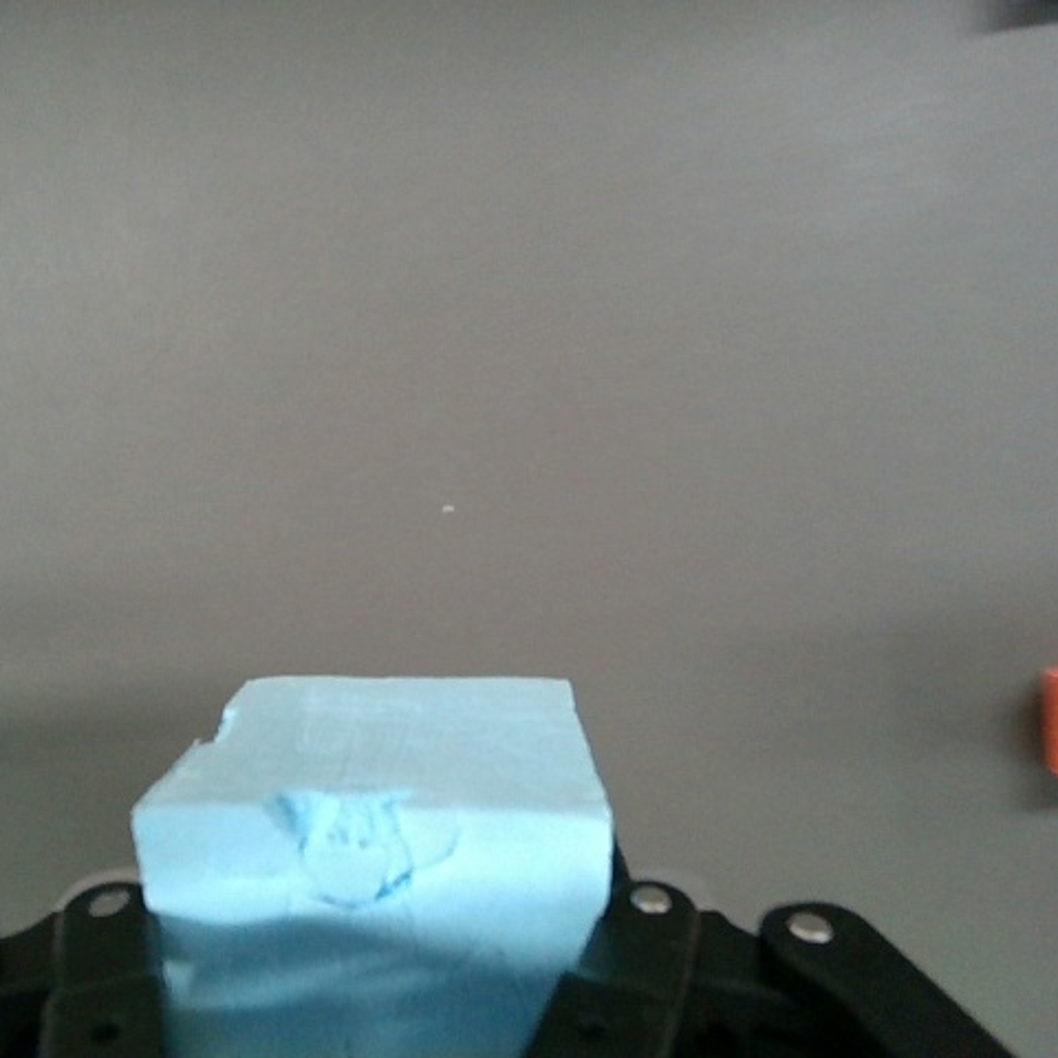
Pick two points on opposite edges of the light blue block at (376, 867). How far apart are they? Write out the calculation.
Real size ≈ 6.5 cm
Edges: (142, 867), (609, 867)
Apparent size = 609 − 142 = 467 px
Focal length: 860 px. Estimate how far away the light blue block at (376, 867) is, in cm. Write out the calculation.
Depth = focal length × real size / apparent size = 860 × 6.5 / 467 = 12.0 cm
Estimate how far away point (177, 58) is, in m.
0.44
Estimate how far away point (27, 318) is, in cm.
47.1
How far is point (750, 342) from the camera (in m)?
0.45
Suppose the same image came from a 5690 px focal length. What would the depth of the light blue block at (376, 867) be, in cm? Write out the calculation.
Depth = focal length × real size / apparent size = 5690 × 6.5 / 467 = 79.2 cm
